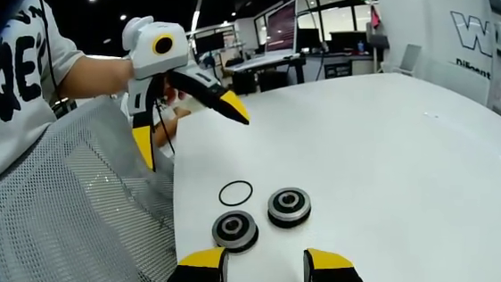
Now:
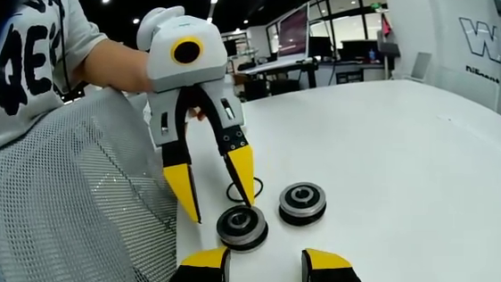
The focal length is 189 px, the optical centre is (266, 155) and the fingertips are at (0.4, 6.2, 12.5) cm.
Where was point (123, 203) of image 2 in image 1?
[117, 202]
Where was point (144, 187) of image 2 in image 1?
[137, 188]
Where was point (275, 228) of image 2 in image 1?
[264, 231]
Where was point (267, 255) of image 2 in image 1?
[260, 256]
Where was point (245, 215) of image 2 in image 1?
[237, 221]
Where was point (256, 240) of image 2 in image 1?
[248, 243]
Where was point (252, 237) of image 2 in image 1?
[244, 241]
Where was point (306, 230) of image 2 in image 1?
[293, 233]
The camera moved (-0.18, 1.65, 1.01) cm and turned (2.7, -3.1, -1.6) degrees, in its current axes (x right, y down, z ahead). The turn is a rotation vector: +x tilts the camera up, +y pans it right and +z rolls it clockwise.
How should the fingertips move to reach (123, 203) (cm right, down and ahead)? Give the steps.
In image 1: (117, 202)
Lens distortion: too large to triangulate
Depth ≈ 15.9 cm
Right of the camera ≈ -15.7 cm
Down from the camera ≈ 5.2 cm
From the fingertips = (right, down, depth) − fingertips = (-15.7, 5.2, 15.9) − (0.4, 6.2, 12.5) = (-16.1, -1.0, 3.4) cm
If I closed now, would that point be between the fingertips? no
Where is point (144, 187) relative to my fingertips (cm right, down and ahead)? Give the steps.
In image 1: (137, 188)
Lens distortion: too large to triangulate
Depth ≈ 20.3 cm
Right of the camera ≈ -15.6 cm
Down from the camera ≈ 4.1 cm
From the fingertips = (right, down, depth) − fingertips = (-15.6, 4.1, 20.3) − (0.4, 6.2, 12.5) = (-16.0, -2.1, 7.8) cm
If I closed now, would that point be between the fingertips? no
